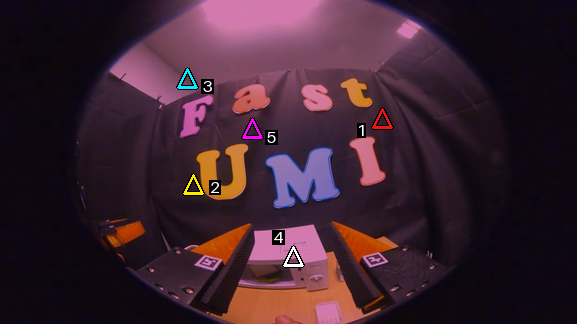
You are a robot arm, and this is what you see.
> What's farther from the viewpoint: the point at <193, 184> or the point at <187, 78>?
The point at <187, 78>.
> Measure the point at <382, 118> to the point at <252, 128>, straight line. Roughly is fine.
826 millimetres.
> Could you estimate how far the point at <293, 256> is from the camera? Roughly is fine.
351 millimetres.
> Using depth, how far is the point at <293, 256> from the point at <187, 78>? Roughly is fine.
2527 millimetres.
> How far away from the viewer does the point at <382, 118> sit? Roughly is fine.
770 millimetres.
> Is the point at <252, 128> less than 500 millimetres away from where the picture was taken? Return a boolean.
False
